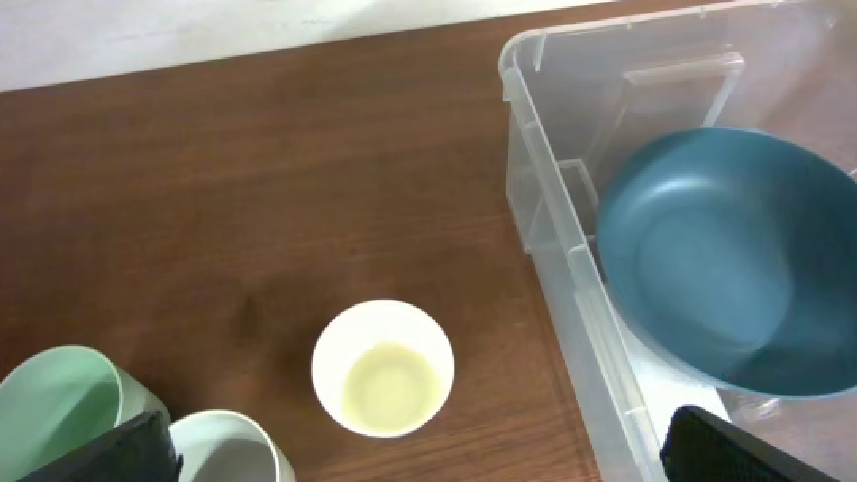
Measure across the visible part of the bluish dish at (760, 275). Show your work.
Real span ~ 17.7 cm
Edges: (705, 377), (809, 152)
Apparent span = sqrt((809 - 705)**2 + (377 - 152)**2) = 248 px
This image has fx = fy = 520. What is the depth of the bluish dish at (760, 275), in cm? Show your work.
Distance from the camera = focal length * real span / apparent span = 520 * 17.7 / 248 = 37.1 cm
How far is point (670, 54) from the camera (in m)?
0.35
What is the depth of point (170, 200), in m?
0.44
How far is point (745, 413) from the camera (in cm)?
35.0
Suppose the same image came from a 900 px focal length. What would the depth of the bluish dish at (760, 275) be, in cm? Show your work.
Distance from the camera = focal length * real span / apparent span = 900 * 17.7 / 248 = 64.2 cm
